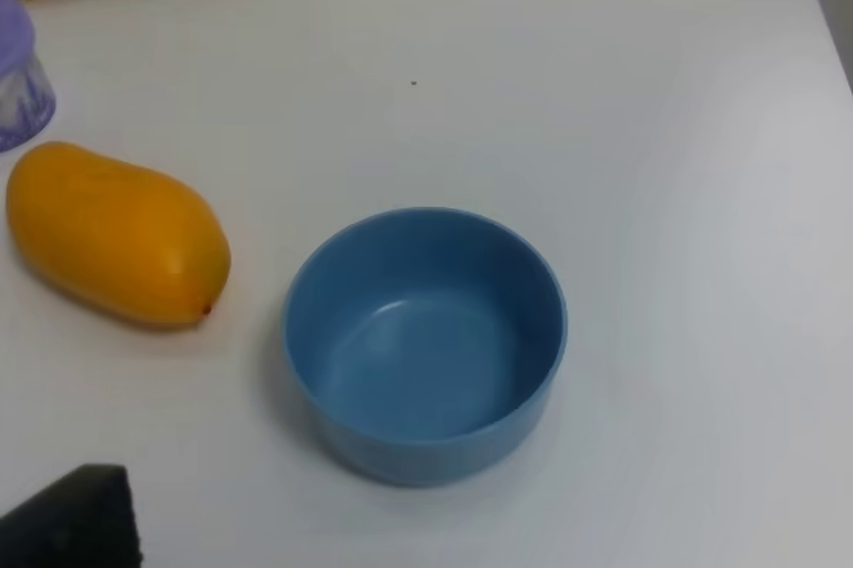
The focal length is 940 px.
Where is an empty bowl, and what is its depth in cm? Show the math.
Location: (424, 341)
Edge pixels: (377, 215), (484, 468)
Span in pixels = √((484 - 377)² + (468 - 215)²) = 275 px
Actual span ≈ 11.7 cm
Depth = focal length × actual span / span in pixels = 940 × 11.7 / 275 = 40.0 cm
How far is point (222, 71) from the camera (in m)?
0.54
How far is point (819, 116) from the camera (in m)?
0.56
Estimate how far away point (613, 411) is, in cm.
42.3
